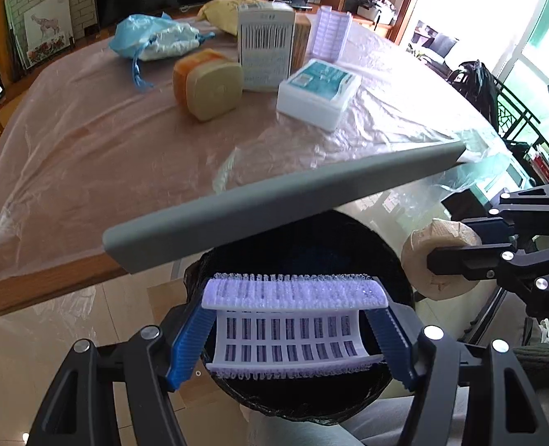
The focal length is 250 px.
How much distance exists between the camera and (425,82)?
29.7cm

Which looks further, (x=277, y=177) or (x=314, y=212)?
(x=314, y=212)

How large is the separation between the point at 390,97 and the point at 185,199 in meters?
0.246

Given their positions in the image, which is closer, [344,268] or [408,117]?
[408,117]

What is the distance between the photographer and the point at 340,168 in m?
0.144

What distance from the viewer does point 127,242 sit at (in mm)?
108

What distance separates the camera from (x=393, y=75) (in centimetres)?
28.2

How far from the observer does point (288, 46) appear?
0.175 meters

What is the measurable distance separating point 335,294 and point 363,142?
0.143 meters

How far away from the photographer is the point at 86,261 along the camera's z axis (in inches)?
4.55

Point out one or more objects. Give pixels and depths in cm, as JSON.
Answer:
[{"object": "blue bag", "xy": [153, 37], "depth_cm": 18.4}, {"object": "tabletop", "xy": [87, 150], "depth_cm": 15.3}, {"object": "tan lidded container", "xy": [210, 85], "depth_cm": 15.7}, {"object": "lilac bristled roller", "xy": [293, 319], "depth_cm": 10.3}, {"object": "grey lid", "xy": [284, 204], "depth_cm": 14.0}, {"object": "upright white carton", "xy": [266, 52], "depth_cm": 17.7}]

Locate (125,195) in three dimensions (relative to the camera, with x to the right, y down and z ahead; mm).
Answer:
(-94, -17, 139)

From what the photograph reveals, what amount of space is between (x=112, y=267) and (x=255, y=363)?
3.91 inches

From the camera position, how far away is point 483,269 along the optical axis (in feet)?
0.322

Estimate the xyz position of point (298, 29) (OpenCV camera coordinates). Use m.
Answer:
(0.021, -0.194, 0.198)

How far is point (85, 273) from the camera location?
0.118 m

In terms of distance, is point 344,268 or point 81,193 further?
point 344,268

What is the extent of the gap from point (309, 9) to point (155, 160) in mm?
2238
